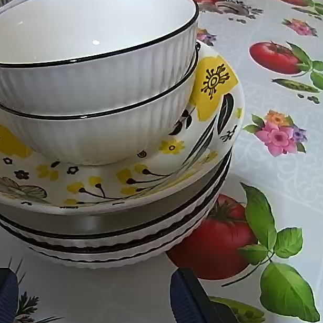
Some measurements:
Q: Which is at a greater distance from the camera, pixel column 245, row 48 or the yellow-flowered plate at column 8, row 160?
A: Farther: pixel column 245, row 48
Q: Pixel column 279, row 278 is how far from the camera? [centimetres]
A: Estimated at 19.7 cm.
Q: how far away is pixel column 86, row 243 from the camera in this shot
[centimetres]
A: Roughly 14.8 cm from the viewpoint.
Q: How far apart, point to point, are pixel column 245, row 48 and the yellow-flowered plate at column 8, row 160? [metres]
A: I get 0.306 m.
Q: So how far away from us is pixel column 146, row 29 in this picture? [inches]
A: Somewhere near 7.2 in.
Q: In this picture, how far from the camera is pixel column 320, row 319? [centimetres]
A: The depth is 17.8 cm.
